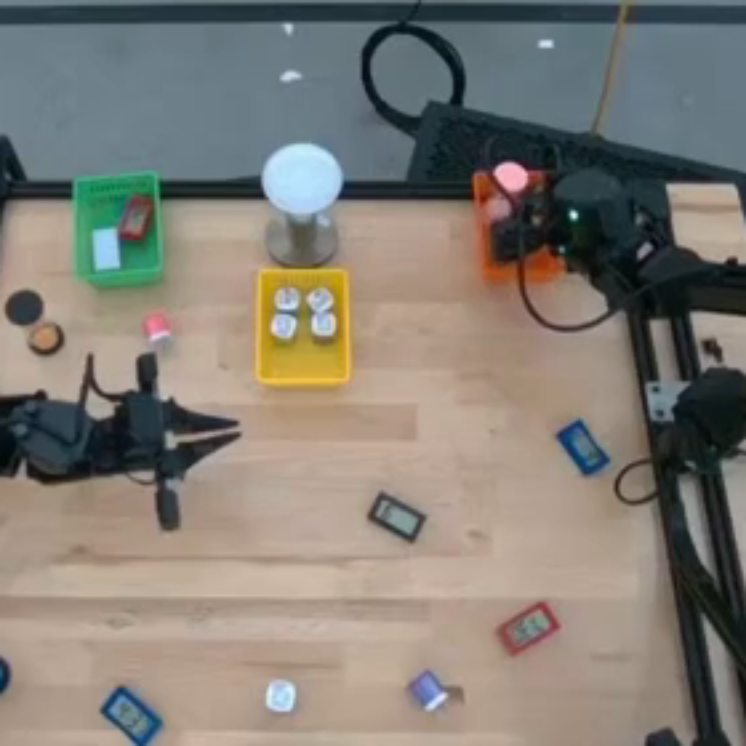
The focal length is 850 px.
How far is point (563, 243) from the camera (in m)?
0.972
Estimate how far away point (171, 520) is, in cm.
83.3
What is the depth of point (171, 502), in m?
0.839
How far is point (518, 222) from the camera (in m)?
0.993
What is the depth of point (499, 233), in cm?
98.9
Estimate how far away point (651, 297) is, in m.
0.858
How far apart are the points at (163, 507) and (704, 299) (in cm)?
56.1
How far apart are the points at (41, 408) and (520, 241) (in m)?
0.575
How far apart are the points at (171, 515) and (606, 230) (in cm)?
53.0
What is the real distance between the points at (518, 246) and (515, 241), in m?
0.009
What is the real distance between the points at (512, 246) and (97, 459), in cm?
53.2
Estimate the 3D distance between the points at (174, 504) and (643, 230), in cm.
56.3
